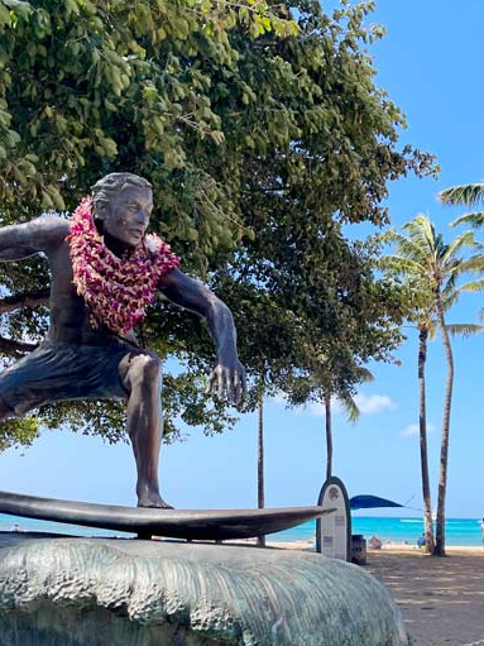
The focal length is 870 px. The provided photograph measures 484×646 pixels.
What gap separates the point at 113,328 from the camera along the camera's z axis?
3.90 metres

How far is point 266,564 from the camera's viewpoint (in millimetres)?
2942

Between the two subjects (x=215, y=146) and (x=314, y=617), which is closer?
(x=314, y=617)

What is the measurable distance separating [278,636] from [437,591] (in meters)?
14.8

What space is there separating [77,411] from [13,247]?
11518 mm

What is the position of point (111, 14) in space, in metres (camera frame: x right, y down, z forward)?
(-1.13, -2.68, 8.11)

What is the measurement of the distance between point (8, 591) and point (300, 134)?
8555 millimetres

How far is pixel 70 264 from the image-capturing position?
3.97 m

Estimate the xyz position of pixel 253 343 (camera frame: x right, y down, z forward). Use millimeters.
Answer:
(163, 291, 12143)

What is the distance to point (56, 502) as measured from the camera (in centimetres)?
344

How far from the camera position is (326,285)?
40.7 ft

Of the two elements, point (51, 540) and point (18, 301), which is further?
point (18, 301)

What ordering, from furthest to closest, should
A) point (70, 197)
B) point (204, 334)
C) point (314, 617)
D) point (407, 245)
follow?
point (407, 245), point (204, 334), point (70, 197), point (314, 617)

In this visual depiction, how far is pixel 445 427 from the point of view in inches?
1111

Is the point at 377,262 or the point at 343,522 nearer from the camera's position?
the point at 343,522

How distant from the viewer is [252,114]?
32.5 ft

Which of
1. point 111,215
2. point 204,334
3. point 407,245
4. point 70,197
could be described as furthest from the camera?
point 407,245

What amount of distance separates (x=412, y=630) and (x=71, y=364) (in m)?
8.51

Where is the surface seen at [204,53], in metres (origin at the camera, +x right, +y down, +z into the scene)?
(-0.36, -2.68, 9.17)

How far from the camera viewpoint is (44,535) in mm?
3432

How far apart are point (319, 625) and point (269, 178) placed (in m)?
9.91

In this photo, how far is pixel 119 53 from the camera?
8292 mm

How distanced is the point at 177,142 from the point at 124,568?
21.0ft
